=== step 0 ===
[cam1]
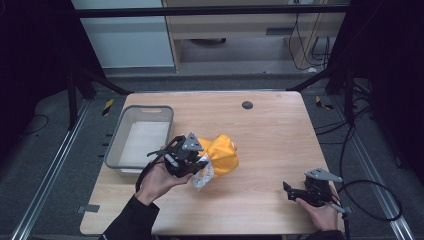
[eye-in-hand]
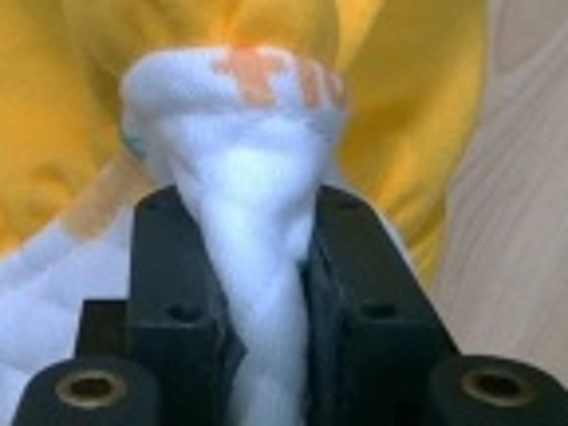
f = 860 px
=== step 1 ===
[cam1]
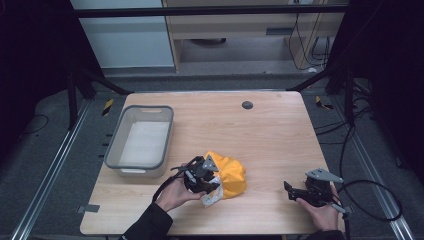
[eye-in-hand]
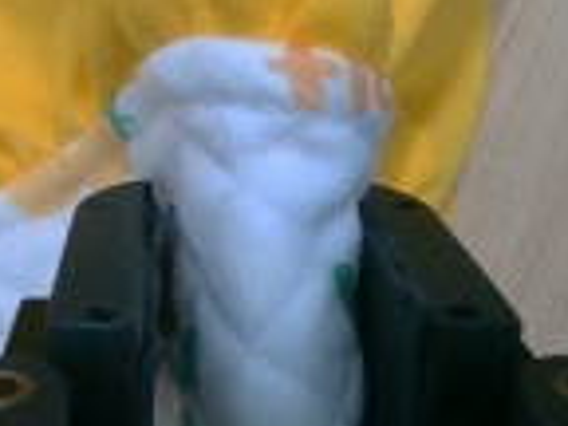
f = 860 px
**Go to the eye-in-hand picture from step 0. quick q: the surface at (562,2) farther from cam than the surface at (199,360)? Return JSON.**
{"answer": true}

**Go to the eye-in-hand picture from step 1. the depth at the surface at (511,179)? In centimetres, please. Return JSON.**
{"answer_cm": 17.3}

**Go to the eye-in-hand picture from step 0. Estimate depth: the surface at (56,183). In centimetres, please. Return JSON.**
{"answer_cm": 12.1}

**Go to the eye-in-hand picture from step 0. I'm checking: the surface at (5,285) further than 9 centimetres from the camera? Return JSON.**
{"answer": true}

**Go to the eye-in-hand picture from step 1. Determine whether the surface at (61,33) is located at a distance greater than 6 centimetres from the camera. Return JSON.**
{"answer": true}

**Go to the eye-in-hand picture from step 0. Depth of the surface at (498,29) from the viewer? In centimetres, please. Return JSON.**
{"answer_cm": 30.7}

